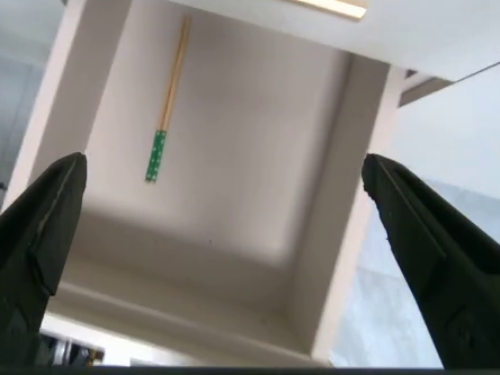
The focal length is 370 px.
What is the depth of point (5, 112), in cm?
87.9
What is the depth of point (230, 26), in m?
0.535
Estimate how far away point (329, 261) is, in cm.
40.8
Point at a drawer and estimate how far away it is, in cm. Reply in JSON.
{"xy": [210, 268], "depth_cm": 51.8}
